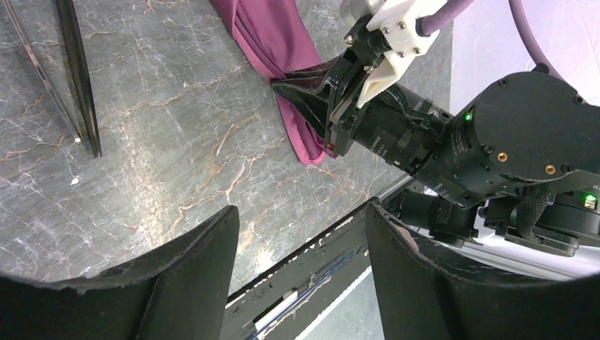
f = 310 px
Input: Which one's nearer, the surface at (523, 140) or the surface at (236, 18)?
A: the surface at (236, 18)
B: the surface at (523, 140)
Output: B
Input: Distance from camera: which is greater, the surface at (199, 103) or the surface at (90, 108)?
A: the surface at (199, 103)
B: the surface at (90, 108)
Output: A
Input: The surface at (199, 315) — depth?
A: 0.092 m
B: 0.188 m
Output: A
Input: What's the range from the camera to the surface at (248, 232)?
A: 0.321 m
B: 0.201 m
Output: A
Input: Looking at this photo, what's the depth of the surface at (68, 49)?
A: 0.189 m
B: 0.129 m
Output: A
